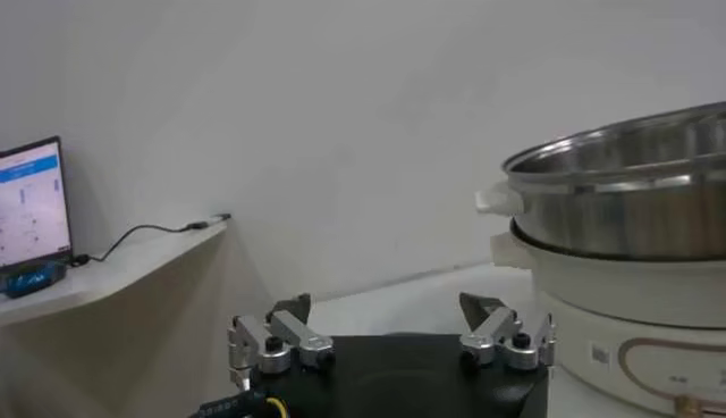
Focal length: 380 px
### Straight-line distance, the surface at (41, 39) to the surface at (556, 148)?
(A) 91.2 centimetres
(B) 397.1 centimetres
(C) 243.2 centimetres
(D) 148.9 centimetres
A

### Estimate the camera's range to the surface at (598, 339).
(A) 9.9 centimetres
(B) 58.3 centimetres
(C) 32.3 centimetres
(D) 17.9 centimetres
C

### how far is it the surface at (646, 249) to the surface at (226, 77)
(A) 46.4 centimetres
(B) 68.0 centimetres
B

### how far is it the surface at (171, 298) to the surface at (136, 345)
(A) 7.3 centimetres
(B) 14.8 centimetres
B

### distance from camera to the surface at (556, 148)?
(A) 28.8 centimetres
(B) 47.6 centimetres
B

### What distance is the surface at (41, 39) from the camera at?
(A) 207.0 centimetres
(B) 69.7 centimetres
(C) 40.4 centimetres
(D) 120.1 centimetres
B

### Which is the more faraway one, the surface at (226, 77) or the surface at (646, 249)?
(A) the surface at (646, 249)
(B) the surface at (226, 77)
B

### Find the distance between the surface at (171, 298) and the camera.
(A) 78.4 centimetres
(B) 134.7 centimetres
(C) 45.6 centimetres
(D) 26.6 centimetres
A

